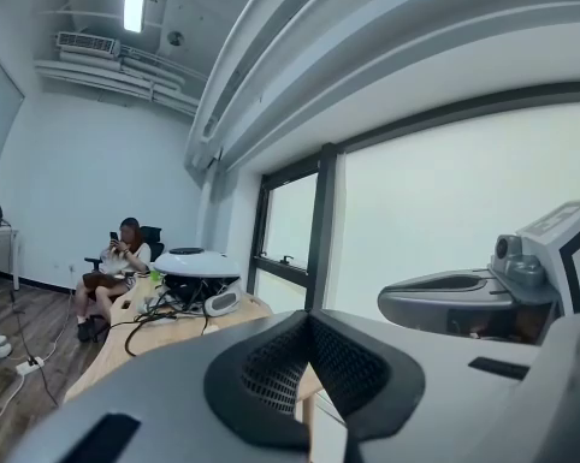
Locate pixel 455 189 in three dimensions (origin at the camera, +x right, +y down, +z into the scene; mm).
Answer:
(719, -181, 605)

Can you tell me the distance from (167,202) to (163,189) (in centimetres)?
19.2

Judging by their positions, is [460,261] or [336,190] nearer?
[460,261]

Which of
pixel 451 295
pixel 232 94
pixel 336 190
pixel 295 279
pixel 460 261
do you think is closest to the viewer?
pixel 451 295

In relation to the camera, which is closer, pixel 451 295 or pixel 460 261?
pixel 451 295

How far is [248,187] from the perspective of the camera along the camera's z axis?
1.800 metres

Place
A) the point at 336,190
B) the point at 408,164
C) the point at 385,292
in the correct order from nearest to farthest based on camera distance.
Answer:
the point at 385,292
the point at 408,164
the point at 336,190

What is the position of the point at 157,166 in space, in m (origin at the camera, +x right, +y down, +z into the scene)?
(-1.809, -0.862, 2.099)

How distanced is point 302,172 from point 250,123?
0.611 metres

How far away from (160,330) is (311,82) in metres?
1.405

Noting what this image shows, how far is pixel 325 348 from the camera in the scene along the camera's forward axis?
91mm

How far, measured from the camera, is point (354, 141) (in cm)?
99.8

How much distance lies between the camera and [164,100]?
5.859 feet

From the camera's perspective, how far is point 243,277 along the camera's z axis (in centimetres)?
178.7

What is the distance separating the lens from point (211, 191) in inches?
86.53

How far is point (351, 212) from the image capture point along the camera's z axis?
40.99 inches

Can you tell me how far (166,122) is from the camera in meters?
2.094

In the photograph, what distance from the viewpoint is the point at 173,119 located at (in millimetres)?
2149

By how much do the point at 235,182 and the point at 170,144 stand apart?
1374 millimetres

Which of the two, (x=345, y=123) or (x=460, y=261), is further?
(x=345, y=123)

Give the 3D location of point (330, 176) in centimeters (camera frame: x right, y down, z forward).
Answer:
(25.4, -35.2, 110.2)

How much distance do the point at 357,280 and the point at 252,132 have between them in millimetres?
1445

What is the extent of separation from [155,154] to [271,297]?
2377 mm
